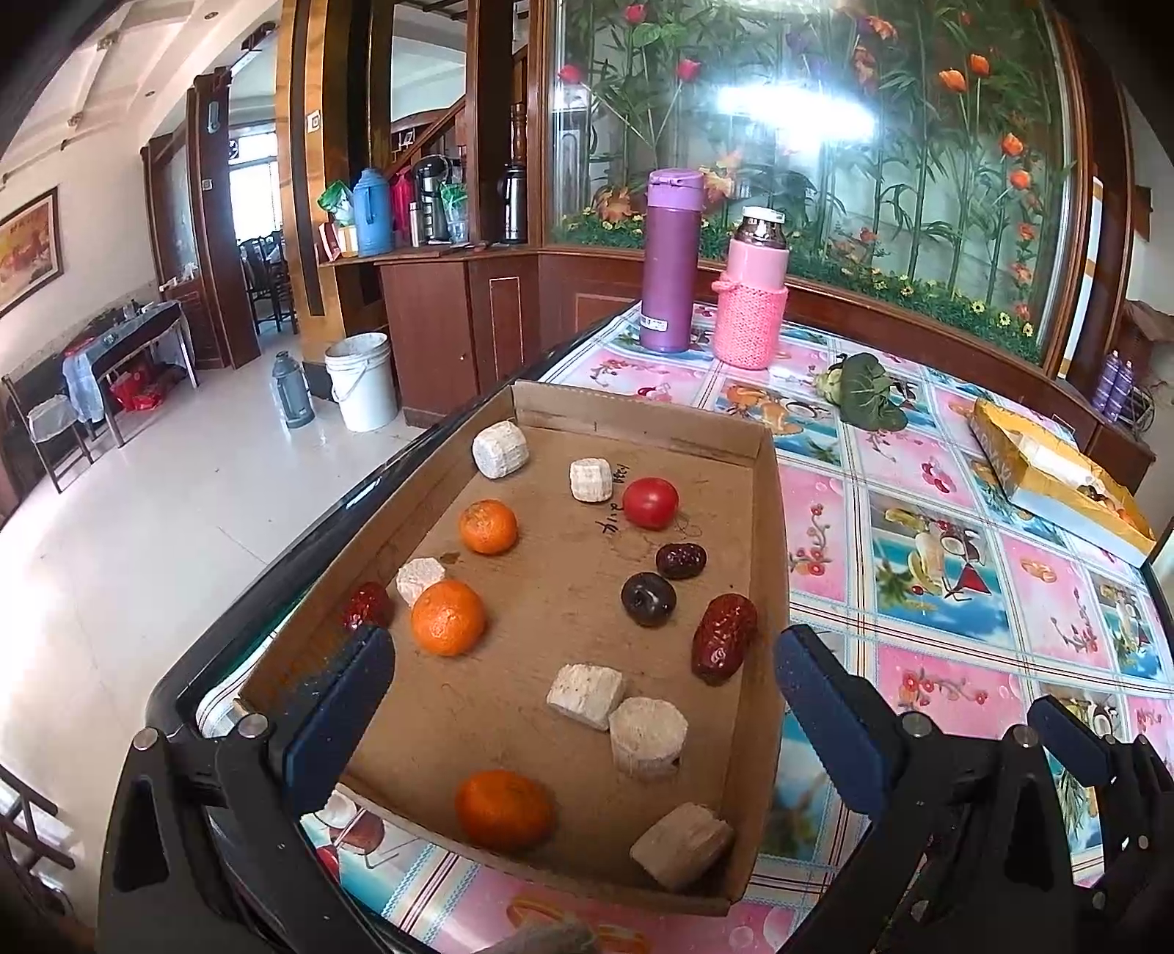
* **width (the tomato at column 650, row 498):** 0.033 m
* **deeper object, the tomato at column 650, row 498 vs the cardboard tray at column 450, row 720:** the tomato
